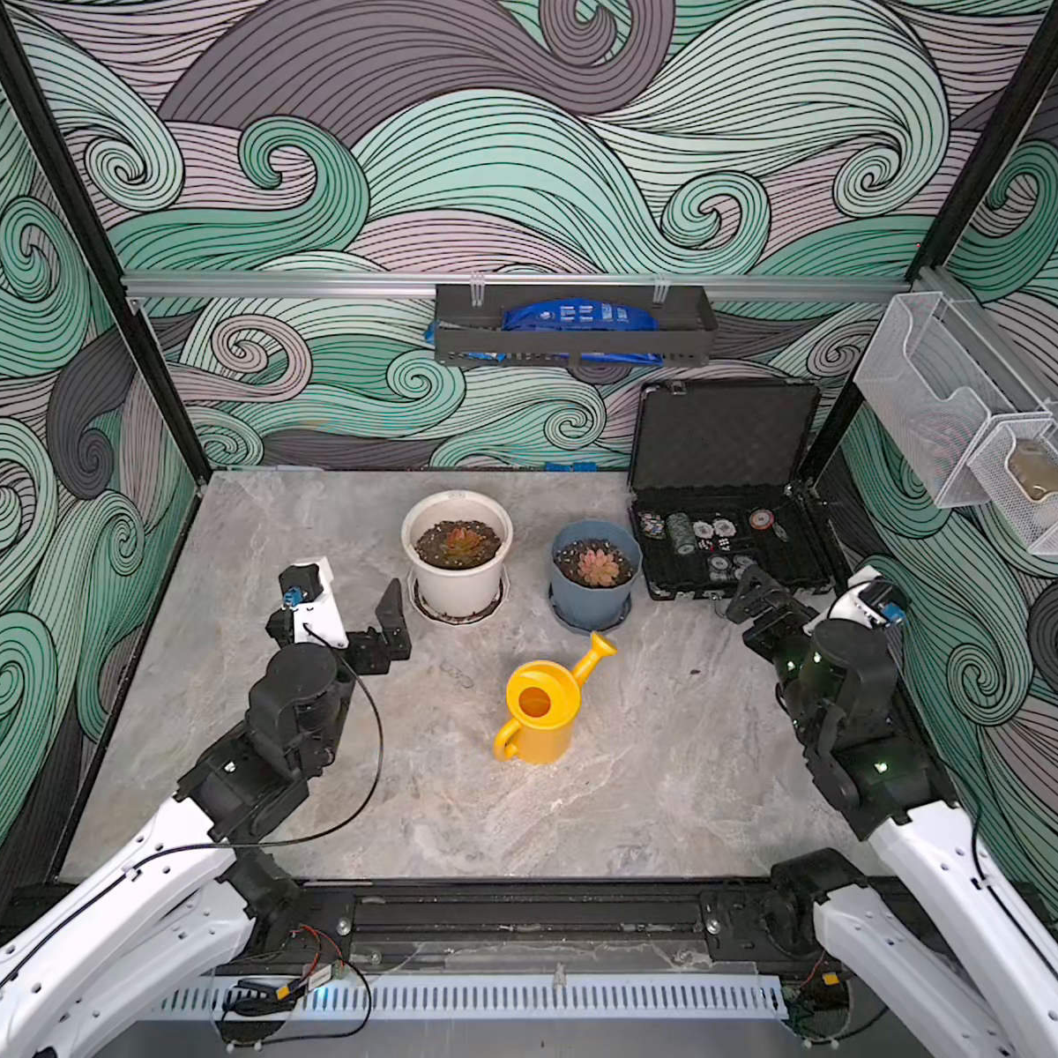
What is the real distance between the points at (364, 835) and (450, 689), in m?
0.224
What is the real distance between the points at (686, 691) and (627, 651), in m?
0.102
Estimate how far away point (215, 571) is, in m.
1.082
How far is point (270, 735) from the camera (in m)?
0.522
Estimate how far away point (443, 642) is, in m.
0.997
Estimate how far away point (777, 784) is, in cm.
86.1
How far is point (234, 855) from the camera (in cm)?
51.7
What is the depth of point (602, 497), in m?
1.194
